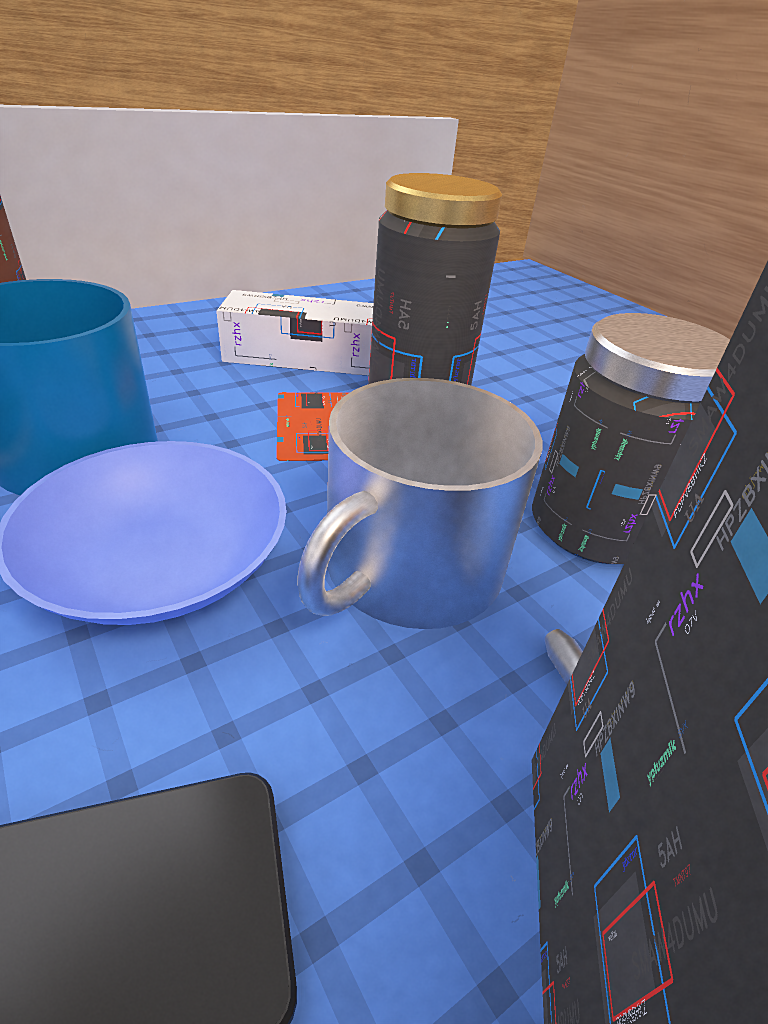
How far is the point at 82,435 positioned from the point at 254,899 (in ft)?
0.741

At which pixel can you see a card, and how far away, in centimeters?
[304,425], 38.0 centimeters

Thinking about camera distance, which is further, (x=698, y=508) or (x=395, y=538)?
(x=395, y=538)

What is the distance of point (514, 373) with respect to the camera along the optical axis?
0.469 metres

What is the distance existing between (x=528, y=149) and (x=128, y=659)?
268.8cm

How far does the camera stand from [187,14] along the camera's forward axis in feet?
7.098

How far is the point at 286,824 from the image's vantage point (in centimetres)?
18.9

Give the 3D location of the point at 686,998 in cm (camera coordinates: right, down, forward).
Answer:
(4.8, 7.7, 9.1)

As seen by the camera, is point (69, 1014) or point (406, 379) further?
point (406, 379)

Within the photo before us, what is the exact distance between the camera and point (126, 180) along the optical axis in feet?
2.057

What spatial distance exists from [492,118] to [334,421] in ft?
8.481

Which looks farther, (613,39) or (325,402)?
(613,39)

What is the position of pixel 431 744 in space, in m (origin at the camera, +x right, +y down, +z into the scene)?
(0.018, 0.086, 0.214)

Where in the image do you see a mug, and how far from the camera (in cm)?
(413,525), 21.9 cm

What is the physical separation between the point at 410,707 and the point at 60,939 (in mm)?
126

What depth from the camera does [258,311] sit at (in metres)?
0.421

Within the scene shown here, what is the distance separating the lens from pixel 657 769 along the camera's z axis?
112mm

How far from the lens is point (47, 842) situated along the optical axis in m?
0.172

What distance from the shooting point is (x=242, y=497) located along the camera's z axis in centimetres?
29.4
